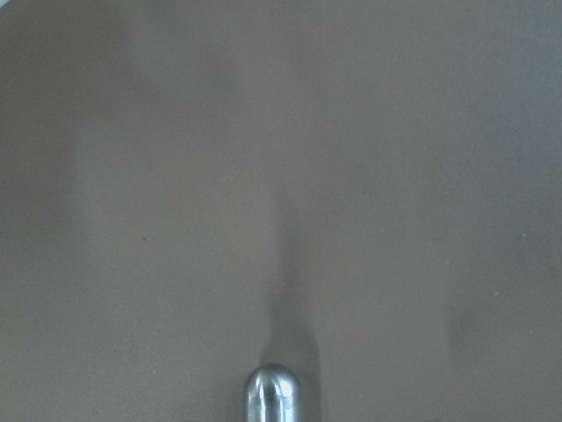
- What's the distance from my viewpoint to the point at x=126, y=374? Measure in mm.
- 191 mm.
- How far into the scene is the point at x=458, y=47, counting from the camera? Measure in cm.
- 17.5 cm.
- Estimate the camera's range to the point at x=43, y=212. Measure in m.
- 0.194 m.
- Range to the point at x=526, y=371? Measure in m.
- 0.174 m.
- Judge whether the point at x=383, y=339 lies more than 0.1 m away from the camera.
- Yes.
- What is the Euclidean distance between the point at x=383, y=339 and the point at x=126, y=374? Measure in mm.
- 120 mm.
